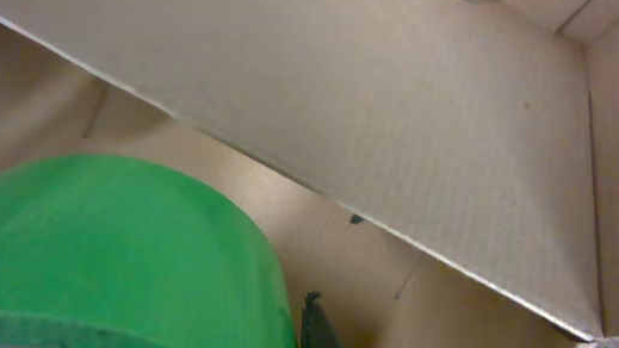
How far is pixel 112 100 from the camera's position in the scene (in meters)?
0.188

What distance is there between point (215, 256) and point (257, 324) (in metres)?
0.014

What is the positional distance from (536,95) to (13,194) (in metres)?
0.160

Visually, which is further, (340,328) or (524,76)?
(340,328)

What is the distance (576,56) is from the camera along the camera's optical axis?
16.6cm

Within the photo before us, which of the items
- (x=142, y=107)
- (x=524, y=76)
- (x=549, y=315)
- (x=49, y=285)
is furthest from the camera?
(x=142, y=107)

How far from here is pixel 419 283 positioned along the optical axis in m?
0.194

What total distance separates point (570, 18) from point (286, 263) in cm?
16.8

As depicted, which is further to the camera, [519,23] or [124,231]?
[519,23]

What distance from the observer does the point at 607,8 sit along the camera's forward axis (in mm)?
160

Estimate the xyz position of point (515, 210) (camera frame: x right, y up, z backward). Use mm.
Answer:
(59, -11, -115)

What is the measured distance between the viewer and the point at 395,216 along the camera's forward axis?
102mm

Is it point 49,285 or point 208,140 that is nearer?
point 49,285

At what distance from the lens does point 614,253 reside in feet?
0.371

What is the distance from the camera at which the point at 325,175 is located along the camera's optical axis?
0.102 m

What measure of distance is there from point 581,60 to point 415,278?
4.72 inches

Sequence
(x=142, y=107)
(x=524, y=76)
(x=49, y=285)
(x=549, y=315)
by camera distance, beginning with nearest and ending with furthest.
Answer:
(x=49, y=285), (x=549, y=315), (x=524, y=76), (x=142, y=107)

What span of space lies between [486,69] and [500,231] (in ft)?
0.213

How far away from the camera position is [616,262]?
0.365 feet

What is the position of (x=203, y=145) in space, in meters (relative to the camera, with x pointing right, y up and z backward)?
(-0.053, 0.014, -0.192)

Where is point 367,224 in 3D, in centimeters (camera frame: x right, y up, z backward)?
(3.0, -2.6, -20.1)

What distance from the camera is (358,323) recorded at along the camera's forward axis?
0.208m

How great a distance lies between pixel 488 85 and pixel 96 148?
0.593ft
